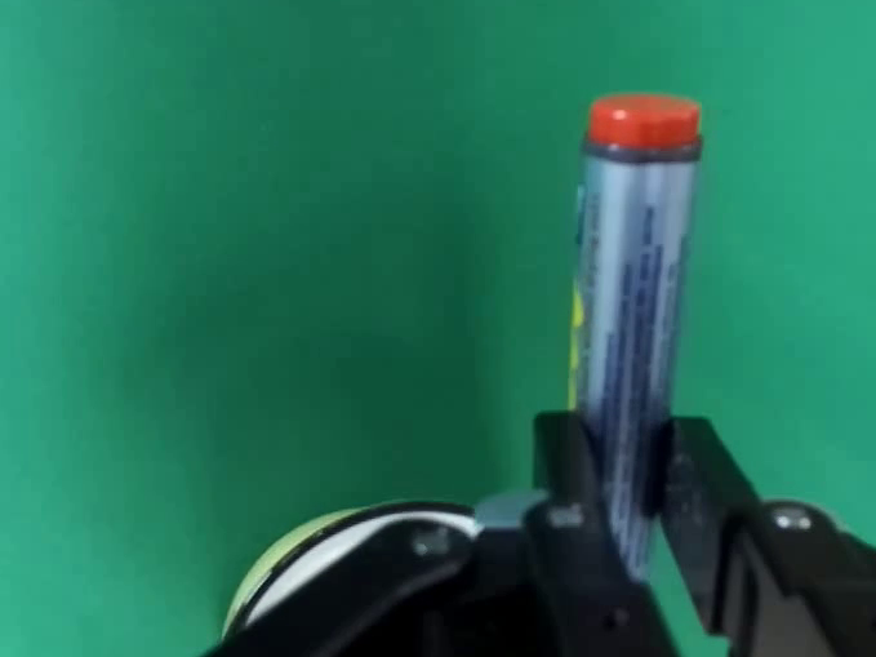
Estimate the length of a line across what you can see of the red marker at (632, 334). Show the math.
Real span ≈ 1.7 cm
Edges: (574, 328), (675, 340)
Apparent span = √((675 − 574)² + (340 − 328)²) = 102 px
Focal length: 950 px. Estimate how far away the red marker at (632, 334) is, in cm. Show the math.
Distance from the camera = focal length × real span ÷ apparent span = 950 × 1.7 ÷ 102 = 15.8 cm
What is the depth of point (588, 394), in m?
0.163
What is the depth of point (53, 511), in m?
0.279
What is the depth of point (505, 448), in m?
0.318
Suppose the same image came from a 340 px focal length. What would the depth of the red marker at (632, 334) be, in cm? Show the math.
Distance from the camera = focal length × real span ÷ apparent span = 340 × 1.7 ÷ 102 = 5.7 cm
